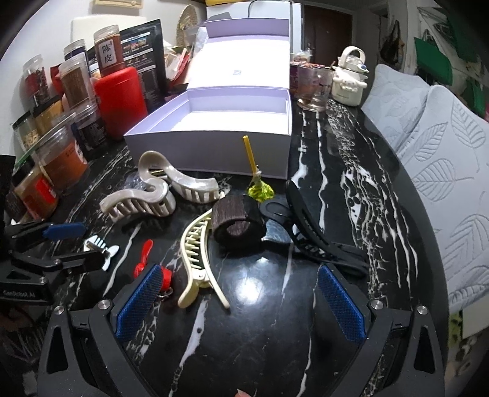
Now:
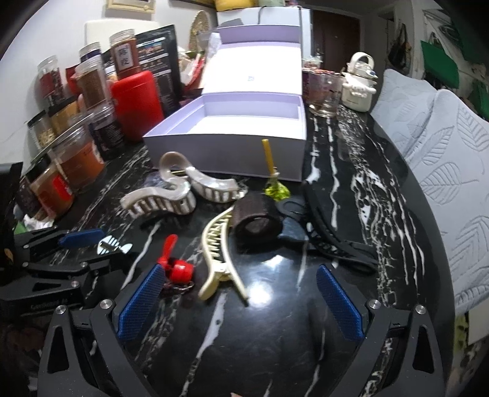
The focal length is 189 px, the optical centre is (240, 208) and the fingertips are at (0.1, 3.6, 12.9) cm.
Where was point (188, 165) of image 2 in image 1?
[167, 165]
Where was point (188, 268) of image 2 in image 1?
[166, 275]
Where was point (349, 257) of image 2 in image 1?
[337, 261]
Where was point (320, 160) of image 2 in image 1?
[308, 156]
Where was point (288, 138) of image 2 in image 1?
[274, 133]
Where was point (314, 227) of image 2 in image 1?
[299, 230]
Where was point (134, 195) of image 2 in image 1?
[112, 197]
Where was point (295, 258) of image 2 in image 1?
[281, 262]
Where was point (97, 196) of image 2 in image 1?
[80, 198]
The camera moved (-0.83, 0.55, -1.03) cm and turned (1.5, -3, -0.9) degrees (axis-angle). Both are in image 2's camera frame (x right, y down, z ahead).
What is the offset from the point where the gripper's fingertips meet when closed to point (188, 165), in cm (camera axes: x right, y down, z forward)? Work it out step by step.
Match in image 1: (167, 165)
Lens distortion: small
With the camera's turn undone = (167, 165) rotated by (-1.5, 3, 0.9) degrees = (179, 170)
Shift in x = 179 - 188 = -9 px, too small to triangulate
Estimated depth ≈ 19.7 cm
Right of the camera ≈ -5.8 cm
Down from the camera ≈ -4.7 cm
Offset = (right, down, depth) - fingertips = (-5.8, -4.7, 19.7) - (0.1, 3.6, 12.9) = (-5.9, -8.3, 6.8) cm
Between the fingers? no
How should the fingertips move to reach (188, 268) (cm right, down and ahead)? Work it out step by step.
Match in image 1: (166, 275)
Lens distortion: too large to triangulate
Estimated depth ≈ 14.0 cm
Right of the camera ≈ -4.2 cm
Down from the camera ≈ 4.8 cm
Offset = (right, down, depth) - fingertips = (-4.2, 4.8, 14.0) - (0.1, 3.6, 12.9) = (-4.3, 1.2, 1.1) cm
Between the fingers? maybe
